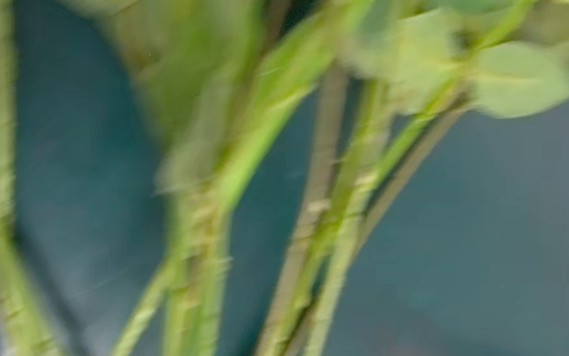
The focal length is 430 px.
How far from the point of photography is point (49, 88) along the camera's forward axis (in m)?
0.141

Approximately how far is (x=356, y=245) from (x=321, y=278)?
0.025 m

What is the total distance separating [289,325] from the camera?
215 millimetres

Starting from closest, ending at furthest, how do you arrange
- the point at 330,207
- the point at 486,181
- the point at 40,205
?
the point at 40,205
the point at 330,207
the point at 486,181

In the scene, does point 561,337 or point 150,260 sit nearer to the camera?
point 150,260

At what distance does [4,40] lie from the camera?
0.129 meters

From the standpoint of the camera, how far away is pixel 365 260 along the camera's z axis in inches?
9.27

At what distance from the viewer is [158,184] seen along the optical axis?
16.8 cm

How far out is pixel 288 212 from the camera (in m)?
0.204

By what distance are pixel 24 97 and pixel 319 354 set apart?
179mm

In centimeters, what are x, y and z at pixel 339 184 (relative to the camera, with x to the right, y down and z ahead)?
(2.4, 0.3, 21.6)

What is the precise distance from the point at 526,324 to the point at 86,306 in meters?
0.286

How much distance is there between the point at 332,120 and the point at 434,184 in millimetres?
78

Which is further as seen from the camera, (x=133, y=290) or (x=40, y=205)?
(x=133, y=290)

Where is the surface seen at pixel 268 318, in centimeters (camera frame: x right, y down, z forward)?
(-0.9, 6.2, 20.8)

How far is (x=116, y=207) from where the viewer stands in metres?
0.161

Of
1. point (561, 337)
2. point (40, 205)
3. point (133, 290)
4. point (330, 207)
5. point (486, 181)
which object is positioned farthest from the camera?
point (561, 337)

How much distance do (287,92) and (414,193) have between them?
11.6cm

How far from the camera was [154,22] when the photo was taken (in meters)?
0.131

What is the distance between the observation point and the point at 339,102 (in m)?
0.209

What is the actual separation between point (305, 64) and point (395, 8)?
0.054m

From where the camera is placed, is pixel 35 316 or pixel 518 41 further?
pixel 518 41

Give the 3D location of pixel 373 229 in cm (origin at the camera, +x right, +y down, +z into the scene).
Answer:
(4.3, 2.4, 23.5)
